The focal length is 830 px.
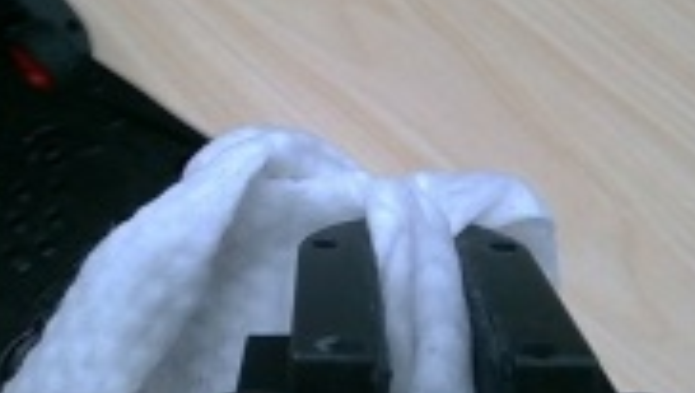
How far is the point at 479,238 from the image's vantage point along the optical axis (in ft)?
0.312

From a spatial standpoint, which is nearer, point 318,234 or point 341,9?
point 318,234

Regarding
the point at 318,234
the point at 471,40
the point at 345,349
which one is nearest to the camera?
the point at 345,349

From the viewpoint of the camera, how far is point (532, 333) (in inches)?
2.88

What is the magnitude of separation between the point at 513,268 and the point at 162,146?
0.080 meters

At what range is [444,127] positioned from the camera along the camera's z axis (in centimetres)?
21.5

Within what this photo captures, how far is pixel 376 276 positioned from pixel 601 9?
0.206 metres

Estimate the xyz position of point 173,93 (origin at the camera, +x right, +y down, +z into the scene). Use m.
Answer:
(-0.044, -0.026, 0.209)

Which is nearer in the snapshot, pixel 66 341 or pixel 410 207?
pixel 66 341

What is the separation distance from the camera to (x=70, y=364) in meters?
0.074

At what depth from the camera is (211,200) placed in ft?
0.264

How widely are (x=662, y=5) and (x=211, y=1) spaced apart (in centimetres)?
14.3

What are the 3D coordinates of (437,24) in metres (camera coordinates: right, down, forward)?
(0.026, -0.050, 0.245)

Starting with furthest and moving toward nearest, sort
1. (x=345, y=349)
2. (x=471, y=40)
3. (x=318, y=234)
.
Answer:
(x=471, y=40), (x=318, y=234), (x=345, y=349)

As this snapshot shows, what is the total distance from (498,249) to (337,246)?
0.060ft

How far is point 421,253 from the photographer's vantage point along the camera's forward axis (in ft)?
0.301

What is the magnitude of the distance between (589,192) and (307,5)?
3.77 inches

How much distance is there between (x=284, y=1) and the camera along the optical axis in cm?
24.1

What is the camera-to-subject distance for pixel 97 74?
15.8cm

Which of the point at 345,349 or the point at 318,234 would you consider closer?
the point at 345,349

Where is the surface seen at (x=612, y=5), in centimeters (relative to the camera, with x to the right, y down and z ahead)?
(8.3, -6.0, 26.5)

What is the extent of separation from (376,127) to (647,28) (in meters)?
0.104

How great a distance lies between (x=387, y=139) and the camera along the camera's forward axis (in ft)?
0.686
